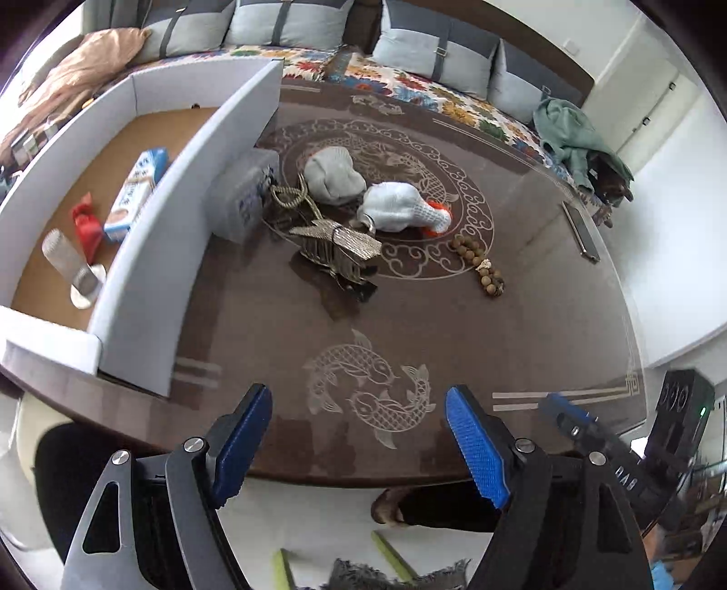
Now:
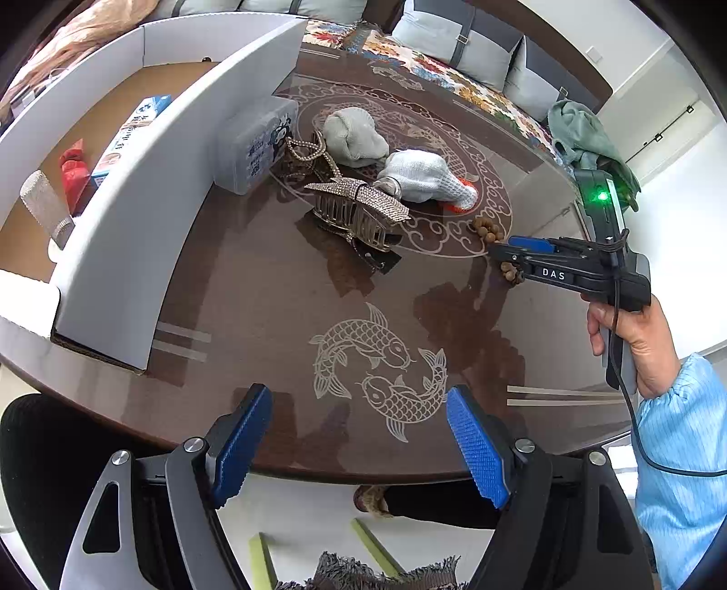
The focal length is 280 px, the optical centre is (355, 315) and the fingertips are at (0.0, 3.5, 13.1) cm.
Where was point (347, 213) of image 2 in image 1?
[328, 252]
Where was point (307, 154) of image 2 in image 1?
[291, 200]
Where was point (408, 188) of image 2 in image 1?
[385, 220]
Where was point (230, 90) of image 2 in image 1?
[218, 147]
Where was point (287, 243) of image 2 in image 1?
[281, 281]
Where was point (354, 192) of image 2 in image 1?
[331, 235]
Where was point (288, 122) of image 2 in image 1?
[271, 172]
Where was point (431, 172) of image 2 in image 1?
[404, 203]
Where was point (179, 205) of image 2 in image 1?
[185, 257]
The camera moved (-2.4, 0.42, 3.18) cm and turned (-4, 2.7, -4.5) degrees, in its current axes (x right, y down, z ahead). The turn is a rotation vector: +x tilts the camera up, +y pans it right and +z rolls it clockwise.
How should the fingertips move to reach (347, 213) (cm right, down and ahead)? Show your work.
Same point in image 1: (328, 252)
Lens distortion: small
With the camera's turn undone = (328, 252) rotated by (4, -2.7, 4.5) degrees = (320, 228)
Shift in x = 320 - 347 = -27 px
Pixels from centre = 320 - 355 = -35 px
Depth = (focal length · move right - pixels from centre · move ahead) / shift = (280 · (-2.4) - (-35) · 3.18) / (-27) = (-672 - (-111.3)) / (-27) = -560.7 / (-27) = 20.8 cm
Right of the camera ≈ -0.6 cm
Down from the camera ≈ -8.0 cm
From the fingertips = (right, down, depth) - fingertips = (-0.6, -8.0, 20.8) - (0.0, 3.5, 13.1) = (-0.6, -11.5, 7.7) cm
Is that point where the fingertips would close? no
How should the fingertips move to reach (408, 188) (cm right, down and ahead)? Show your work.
Same point in image 1: (385, 220)
Lens distortion: too large to triangulate
Depth by eye ≈ 23.6 cm
Right of the camera ≈ 4.9 cm
Down from the camera ≈ -11.7 cm
From the fingertips = (right, down, depth) - fingertips = (4.9, -11.7, 23.6) - (0.0, 3.5, 13.1) = (4.9, -15.2, 10.5) cm
Is that point where the fingertips would close? no
